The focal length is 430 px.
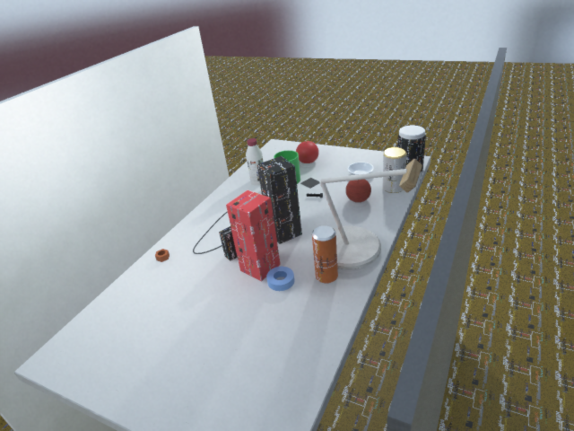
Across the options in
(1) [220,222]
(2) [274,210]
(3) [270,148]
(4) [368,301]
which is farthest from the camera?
(3) [270,148]

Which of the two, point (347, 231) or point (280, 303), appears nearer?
point (280, 303)

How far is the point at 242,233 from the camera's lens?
974 millimetres

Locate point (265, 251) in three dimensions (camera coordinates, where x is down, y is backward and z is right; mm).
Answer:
(85, -1004, -51)

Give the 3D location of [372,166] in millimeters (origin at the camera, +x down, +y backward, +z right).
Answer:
(-158, -1388, 277)

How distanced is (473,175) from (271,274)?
52.4 cm

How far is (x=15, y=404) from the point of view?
1178 mm

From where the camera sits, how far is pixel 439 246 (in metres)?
0.532

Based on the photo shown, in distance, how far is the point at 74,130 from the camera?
1.199m

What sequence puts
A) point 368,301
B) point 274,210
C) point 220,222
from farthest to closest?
1. point 220,222
2. point 274,210
3. point 368,301

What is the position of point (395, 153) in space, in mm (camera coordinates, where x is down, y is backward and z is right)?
(-176, -1233, 310)

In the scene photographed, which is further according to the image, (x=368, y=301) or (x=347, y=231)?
(x=347, y=231)

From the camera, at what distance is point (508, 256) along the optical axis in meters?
2.242

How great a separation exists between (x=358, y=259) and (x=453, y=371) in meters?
1.000

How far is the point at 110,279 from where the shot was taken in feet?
4.628

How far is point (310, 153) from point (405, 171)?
1.918 feet

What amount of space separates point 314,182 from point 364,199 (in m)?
0.206

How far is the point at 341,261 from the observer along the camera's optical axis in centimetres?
103.1

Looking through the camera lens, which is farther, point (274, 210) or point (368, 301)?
point (274, 210)

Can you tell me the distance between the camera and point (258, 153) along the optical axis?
1359mm

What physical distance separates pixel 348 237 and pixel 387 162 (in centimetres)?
28.0

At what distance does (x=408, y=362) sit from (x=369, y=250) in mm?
660

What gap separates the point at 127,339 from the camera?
0.922 meters
